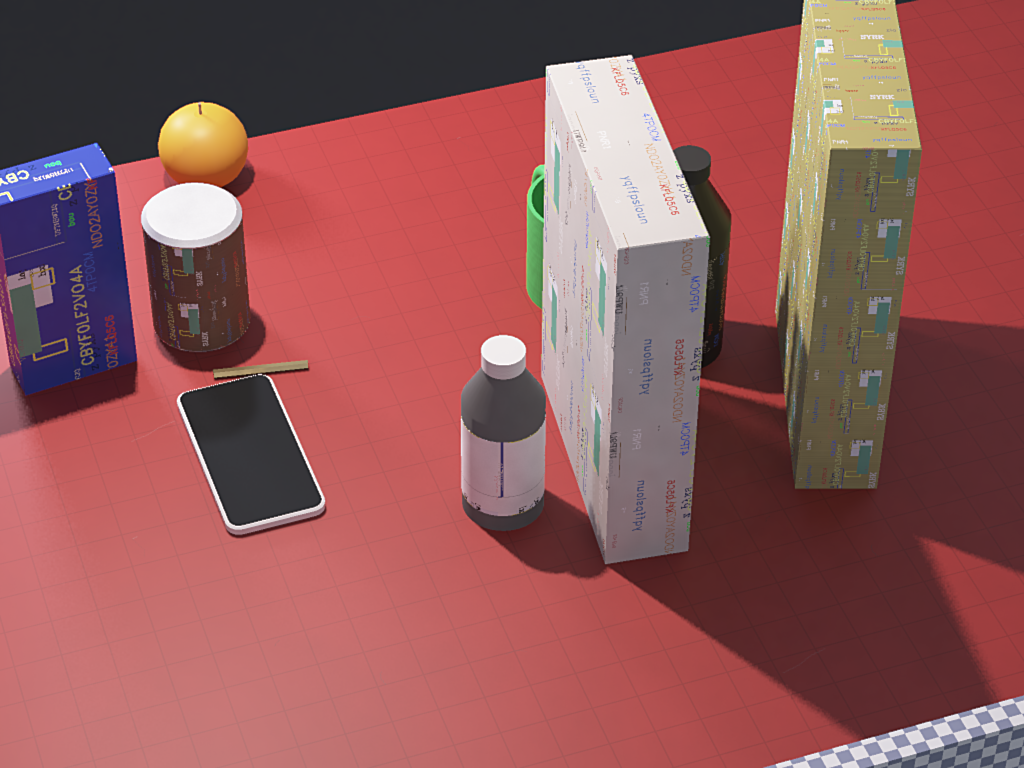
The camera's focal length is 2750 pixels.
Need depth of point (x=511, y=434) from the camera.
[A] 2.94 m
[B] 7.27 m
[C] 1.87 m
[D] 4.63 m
C
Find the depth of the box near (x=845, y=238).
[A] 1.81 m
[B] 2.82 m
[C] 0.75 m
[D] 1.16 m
A
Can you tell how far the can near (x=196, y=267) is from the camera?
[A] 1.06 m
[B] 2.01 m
B
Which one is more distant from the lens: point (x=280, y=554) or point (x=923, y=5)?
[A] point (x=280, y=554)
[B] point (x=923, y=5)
B
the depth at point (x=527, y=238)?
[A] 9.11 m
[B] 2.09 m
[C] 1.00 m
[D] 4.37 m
B
